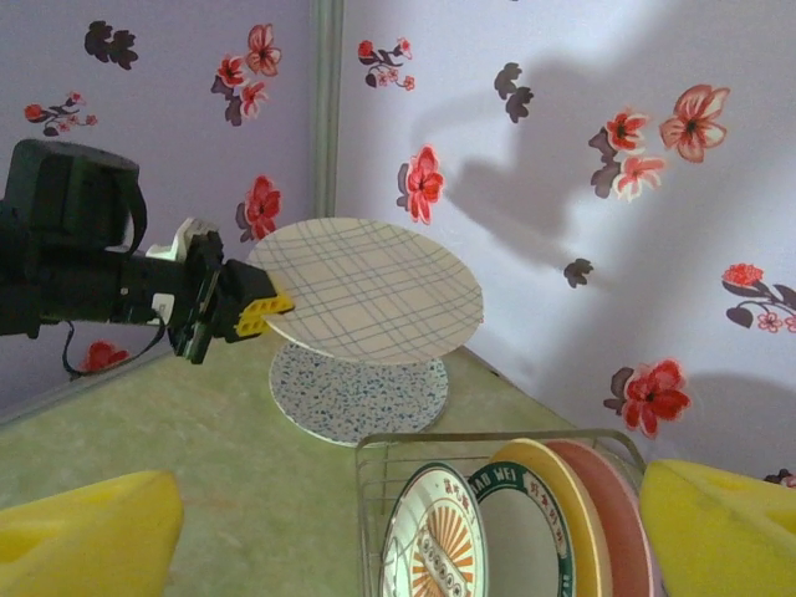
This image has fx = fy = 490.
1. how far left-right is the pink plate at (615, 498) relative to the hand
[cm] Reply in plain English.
The horizontal offset in the image from the tool tip to the pink plate at (615, 498) is 15.8 centimeters right.
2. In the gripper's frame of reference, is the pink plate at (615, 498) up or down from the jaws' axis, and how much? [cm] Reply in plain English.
The TCP, moving up or down in the end effector's frame to center on the pink plate at (615, 498), needs to go 21.4 centimeters down.
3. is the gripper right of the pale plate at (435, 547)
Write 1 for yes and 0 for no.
0
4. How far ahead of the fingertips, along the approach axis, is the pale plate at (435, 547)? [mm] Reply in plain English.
The pale plate at (435, 547) lies ahead of the gripper tips, along the gripper axis, by 221 millimeters.
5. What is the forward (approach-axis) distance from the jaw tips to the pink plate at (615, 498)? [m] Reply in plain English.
The approach depth from the fingertips to the pink plate at (615, 498) is about 0.196 meters.
